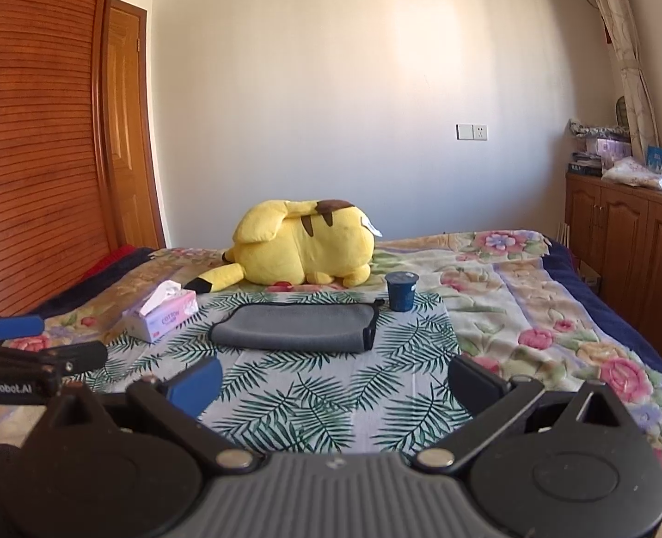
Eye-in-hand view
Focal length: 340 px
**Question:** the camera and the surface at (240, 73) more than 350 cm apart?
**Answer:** No.

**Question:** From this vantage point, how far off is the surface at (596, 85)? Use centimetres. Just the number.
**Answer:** 129.7

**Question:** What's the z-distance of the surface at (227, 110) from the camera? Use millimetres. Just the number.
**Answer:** 1761

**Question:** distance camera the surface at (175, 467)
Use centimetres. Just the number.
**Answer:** 4.9

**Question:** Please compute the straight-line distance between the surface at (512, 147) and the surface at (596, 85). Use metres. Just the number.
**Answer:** 0.732

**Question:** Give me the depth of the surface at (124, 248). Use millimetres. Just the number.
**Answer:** 1046

